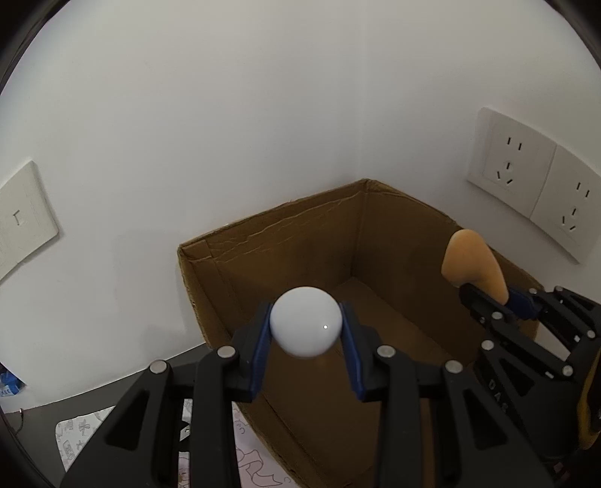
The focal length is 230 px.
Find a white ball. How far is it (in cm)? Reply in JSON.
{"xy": [305, 319], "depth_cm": 9.7}
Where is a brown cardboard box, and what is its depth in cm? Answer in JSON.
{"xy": [361, 241], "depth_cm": 38.4}
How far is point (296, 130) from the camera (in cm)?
24.7
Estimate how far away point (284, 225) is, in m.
0.284
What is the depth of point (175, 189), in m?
0.204
